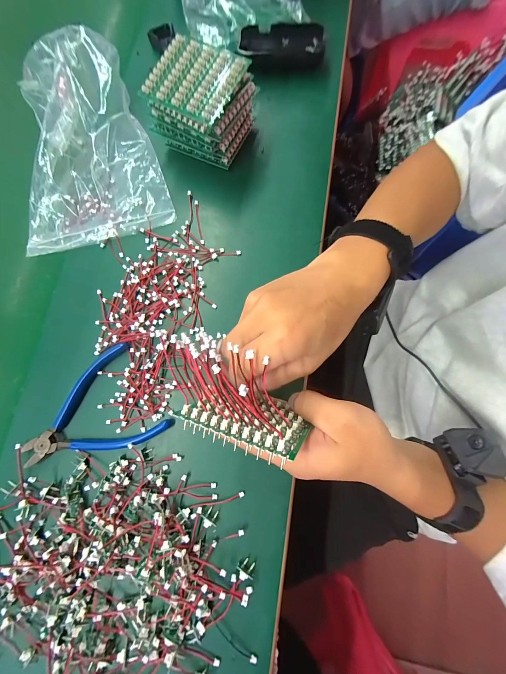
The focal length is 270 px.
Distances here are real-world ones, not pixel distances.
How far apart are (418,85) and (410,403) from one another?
2.560ft

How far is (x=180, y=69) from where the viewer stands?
0.911 feet

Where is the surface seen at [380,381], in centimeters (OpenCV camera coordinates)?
(18.2, 6.3, 38.8)

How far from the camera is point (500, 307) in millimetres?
256

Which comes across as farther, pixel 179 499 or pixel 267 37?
pixel 267 37

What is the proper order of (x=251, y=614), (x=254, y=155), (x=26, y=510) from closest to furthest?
(x=251, y=614) → (x=26, y=510) → (x=254, y=155)

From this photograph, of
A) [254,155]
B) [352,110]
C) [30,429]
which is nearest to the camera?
[30,429]

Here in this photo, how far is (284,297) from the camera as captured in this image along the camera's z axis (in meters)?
0.18

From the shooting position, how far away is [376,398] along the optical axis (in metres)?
0.39

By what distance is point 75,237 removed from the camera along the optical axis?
32.6 cm

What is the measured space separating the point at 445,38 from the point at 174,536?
1403mm

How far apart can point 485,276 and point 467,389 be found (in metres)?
0.12

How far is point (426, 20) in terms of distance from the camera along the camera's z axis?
0.73m

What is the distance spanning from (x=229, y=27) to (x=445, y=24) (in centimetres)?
84.9

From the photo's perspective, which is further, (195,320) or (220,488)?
(195,320)

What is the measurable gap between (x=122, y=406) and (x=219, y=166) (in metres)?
0.30

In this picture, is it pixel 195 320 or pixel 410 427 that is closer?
pixel 195 320

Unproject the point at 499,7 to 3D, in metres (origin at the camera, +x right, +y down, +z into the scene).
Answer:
(0.702, -0.939, 0.772)

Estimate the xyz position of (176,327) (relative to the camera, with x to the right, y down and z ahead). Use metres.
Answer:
(-0.083, -0.010, 0.295)

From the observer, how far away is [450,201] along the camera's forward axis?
254 mm

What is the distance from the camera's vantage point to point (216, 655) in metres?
0.23

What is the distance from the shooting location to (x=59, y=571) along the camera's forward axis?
0.790 ft

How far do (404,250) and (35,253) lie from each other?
0.40m
